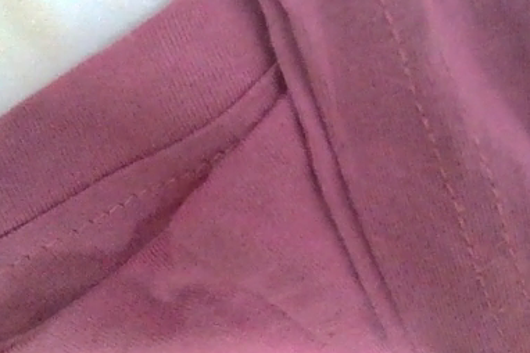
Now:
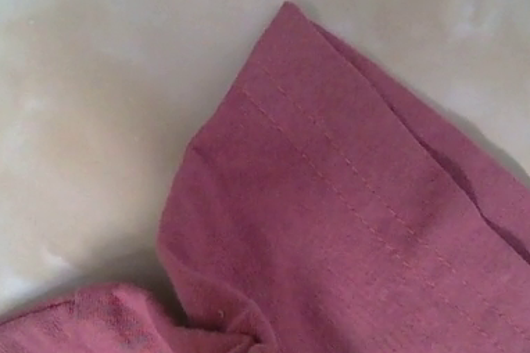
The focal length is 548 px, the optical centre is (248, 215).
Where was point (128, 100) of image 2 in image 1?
out of view
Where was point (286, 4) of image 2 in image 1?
out of view
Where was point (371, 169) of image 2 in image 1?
out of view
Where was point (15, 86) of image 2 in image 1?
out of view
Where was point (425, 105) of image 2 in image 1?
out of view
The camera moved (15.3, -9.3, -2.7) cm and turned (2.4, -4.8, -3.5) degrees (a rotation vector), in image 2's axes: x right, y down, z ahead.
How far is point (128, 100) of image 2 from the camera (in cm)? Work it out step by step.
In image 1: out of view, so can't triangulate
Estimated depth ≈ 11.6 cm
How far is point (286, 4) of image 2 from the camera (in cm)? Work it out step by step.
In image 1: out of view, so can't triangulate
Estimated depth ≈ 11.5 cm
